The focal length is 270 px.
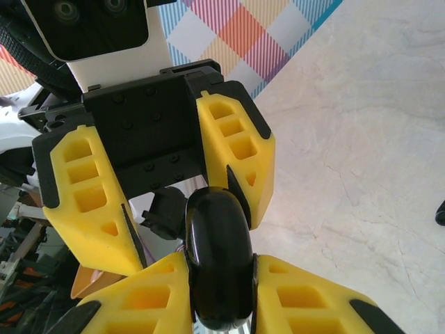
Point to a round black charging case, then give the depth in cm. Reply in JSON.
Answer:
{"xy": [218, 257], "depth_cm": 7.7}

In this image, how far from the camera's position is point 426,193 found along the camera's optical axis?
30.2cm

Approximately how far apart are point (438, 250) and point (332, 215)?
12.6 centimetres

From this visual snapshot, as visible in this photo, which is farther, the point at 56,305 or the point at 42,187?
the point at 56,305

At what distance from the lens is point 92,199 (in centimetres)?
10.1

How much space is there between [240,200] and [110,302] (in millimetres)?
59

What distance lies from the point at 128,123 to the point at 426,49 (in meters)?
0.45

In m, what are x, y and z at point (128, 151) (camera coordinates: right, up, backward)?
(-0.051, 0.009, -0.155)

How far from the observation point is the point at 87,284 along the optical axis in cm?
85.1

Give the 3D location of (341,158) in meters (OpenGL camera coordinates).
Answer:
(0.185, 0.015, -0.411)

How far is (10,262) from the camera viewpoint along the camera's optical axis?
3.00 metres

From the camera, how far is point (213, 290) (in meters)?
0.08

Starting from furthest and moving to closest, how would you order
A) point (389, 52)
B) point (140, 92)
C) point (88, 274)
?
point (88, 274) → point (389, 52) → point (140, 92)

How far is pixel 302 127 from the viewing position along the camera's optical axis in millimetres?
513

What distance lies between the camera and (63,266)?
10.819ft

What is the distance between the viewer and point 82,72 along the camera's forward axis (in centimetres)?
13.6

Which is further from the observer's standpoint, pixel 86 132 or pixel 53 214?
pixel 86 132
